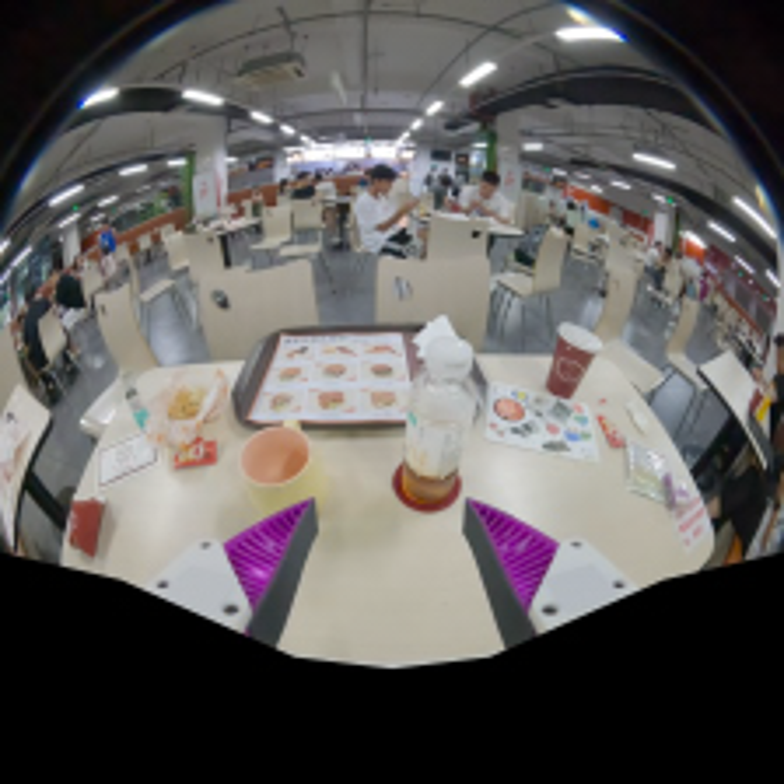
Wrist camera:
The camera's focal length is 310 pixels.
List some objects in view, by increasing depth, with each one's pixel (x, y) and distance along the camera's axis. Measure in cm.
- clear plastic bottle: [442, 397]; 27.1 cm
- yellow mug: [278, 467]; 36.9 cm
- red sauce packet: [197, 453]; 39.6 cm
- food wrapper: [187, 404]; 43.8 cm
- red sauce packet: [614, 435]; 45.5 cm
- red paper cup: [579, 348]; 45.9 cm
- sticker sheet: [533, 421]; 48.8 cm
- brown serving tray: [246, 386]; 49.7 cm
- sticker sheet: [348, 376]; 55.6 cm
- beige chair: [264, 302]; 77.7 cm
- beige chair: [407, 288]; 81.6 cm
- beige chair: [621, 285]; 117.6 cm
- beige chair: [449, 239]; 161.7 cm
- beige chair: [547, 274]; 178.4 cm
- beige chair: [274, 218]; 301.2 cm

